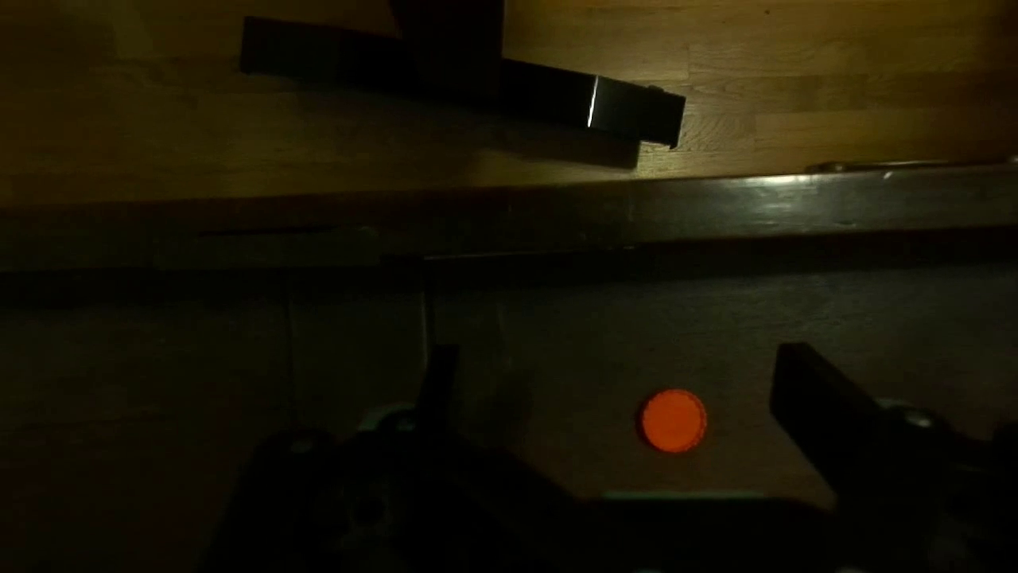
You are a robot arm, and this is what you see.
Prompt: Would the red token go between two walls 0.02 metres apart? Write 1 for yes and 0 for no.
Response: 0

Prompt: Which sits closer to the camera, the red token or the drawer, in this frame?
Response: the drawer

